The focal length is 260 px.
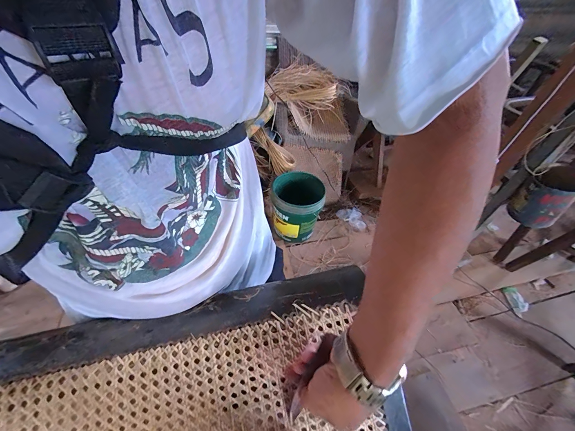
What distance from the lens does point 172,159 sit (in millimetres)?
216

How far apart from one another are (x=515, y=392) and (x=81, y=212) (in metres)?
1.581

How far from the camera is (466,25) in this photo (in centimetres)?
15.5

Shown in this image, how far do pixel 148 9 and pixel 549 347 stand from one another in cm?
179.2

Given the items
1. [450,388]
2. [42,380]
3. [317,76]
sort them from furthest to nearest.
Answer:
[317,76] → [450,388] → [42,380]

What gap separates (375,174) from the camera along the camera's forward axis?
6.268 ft

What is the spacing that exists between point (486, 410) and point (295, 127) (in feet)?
5.298

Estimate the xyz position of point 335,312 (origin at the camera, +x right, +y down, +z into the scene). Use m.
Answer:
(0.068, 0.137, 0.365)

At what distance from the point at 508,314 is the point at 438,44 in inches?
64.13

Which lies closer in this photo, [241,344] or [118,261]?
[118,261]

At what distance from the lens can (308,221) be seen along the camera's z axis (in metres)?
1.362

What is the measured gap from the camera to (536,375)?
1.110 m

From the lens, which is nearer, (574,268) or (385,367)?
(385,367)

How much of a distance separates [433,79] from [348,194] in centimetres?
169.1

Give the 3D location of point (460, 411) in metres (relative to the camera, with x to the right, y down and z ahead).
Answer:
(0.678, 0.771, 1.015)

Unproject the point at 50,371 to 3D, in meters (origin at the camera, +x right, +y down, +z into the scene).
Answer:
(-0.282, 0.185, 0.306)

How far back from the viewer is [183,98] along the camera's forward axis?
165mm

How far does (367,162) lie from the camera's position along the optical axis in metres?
1.998

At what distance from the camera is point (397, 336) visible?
20.9cm

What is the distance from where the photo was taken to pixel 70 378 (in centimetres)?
30.4

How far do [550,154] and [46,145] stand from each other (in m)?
1.649

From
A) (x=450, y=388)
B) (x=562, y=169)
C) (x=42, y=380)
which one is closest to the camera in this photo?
(x=42, y=380)

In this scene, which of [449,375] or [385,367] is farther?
[449,375]
